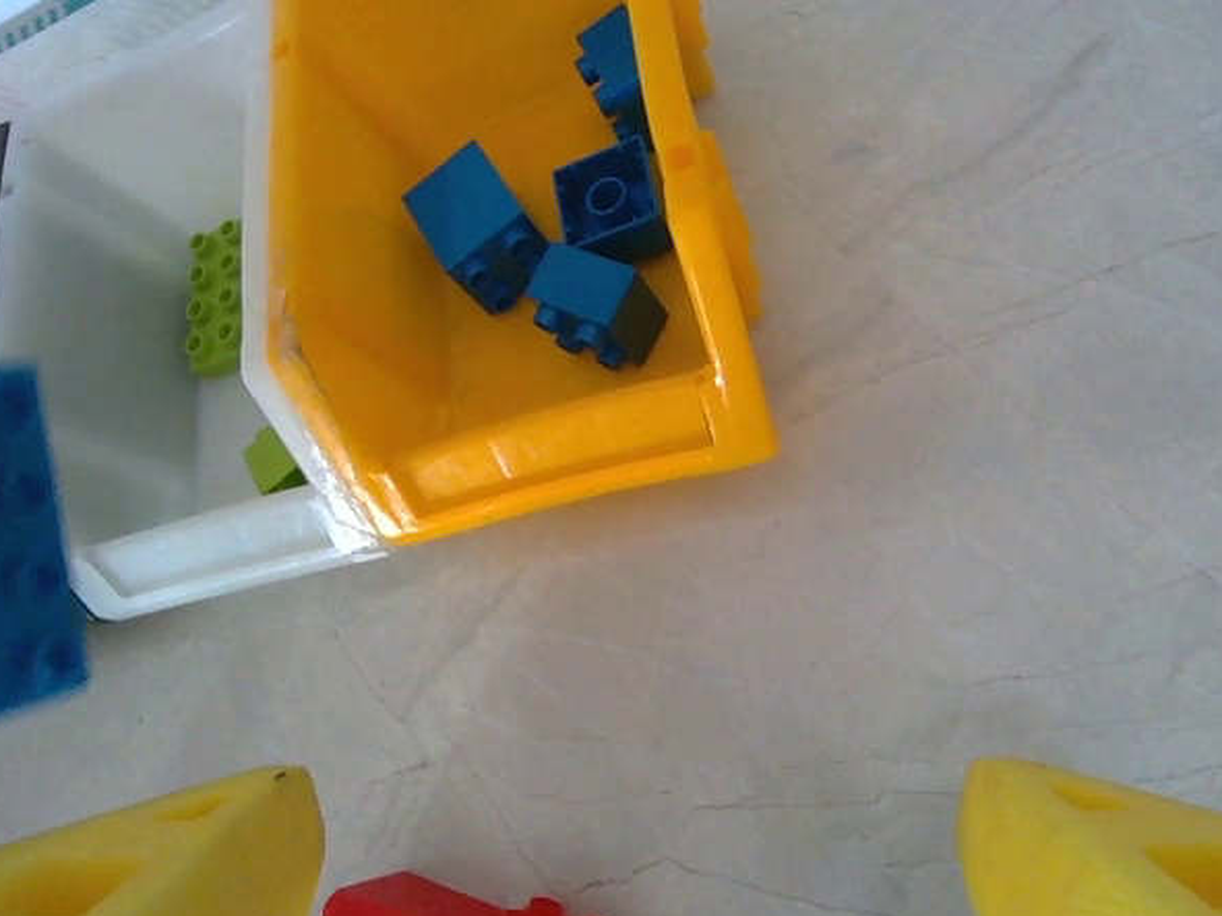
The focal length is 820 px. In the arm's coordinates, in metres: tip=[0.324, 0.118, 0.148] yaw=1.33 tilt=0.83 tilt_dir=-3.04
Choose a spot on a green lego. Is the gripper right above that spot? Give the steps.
Green lego: at (211, 346)
Where the gripper would land: (813, 776)
Offset right in the image ≈ -0.222 m
Offset up in the image ≈ 0.163 m
Image right, in the arm's axes = (cos(yaw), sin(yaw)) = (cos(1.33), sin(1.33)) = (0.238, 0.971)
Image up, in the arm's axes = (-sin(yaw), cos(yaw)) = (-0.971, 0.238)
Move = offset right × image right + offset up × image up = -0.222 × (0.238, 0.971) + 0.163 × (-0.971, 0.238) = (-0.211, -0.177) m
New position = tip + move = (0.324, 0.118) + (-0.211, -0.177) = (0.113, -0.059) m
Length of the move = √((-0.211)² + (-0.177)²) = 0.275 m
Lined up (within 0.02 m)? 0.275 ≥ 0.02, so no
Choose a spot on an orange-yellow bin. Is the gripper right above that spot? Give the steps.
Orange-yellow bin: at (451, 414)
Where the gripper would land: (813, 776)
Offset right in the image ≈ -0.112 m
Offset up in the image ≈ 0.118 m
Image right, in the arm's axes = (cos(yaw), sin(yaw)) = (cos(1.33), sin(1.33)) = (0.238, 0.971)
Image up, in the arm's axes = (-sin(yaw), cos(yaw)) = (-0.971, 0.238)
Move = offset right × image right + offset up × image up = -0.112 × (0.238, 0.971) + 0.118 × (-0.971, 0.238) = (-0.141, -0.081) m
New position = tip + move = (0.324, 0.118) + (-0.141, -0.081) = (0.183, 0.037) m
Length of the move = √((-0.141)² + (-0.081)²) = 0.163 m
Lined up (within 0.02 m)? 0.163 ≥ 0.02, so no
